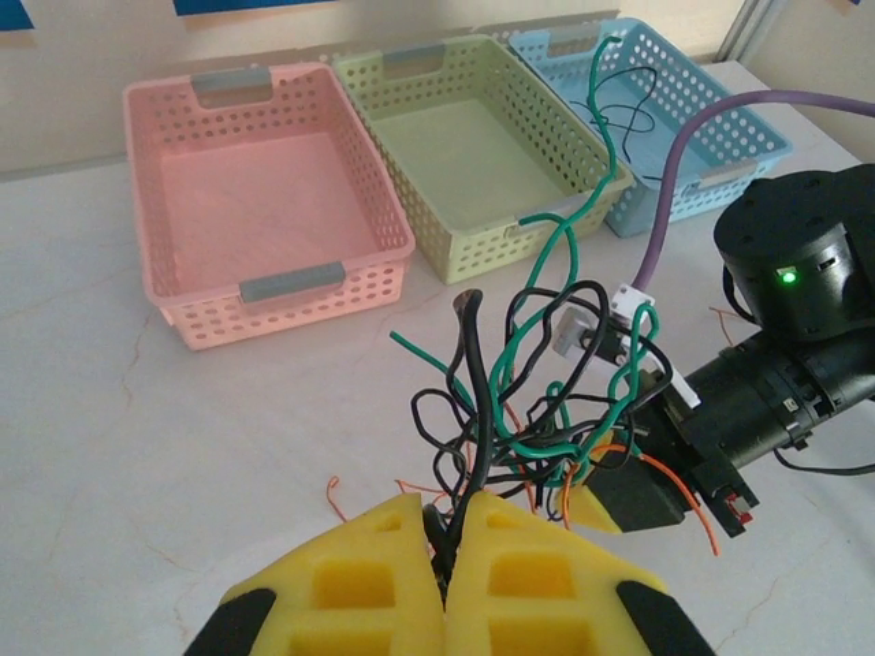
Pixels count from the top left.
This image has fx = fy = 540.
Question: Which way, left or right, should the blue basket located at (736, 146) be dragged across the image to reach the pink basket located at (271, 222)?
Answer: Left

Question: If the blue basket located at (736, 146) had to go to where the green basket located at (484, 151) is, what would the move be in the camera's left/right, up/down and forward/back directions?
Answer: Left 300 millimeters, then down 3 millimeters, then forward 10 millimeters

Question: Based on the image, is the pink basket located at (271, 222) less than 400 millimeters across? (Y/N)
Answer: Y

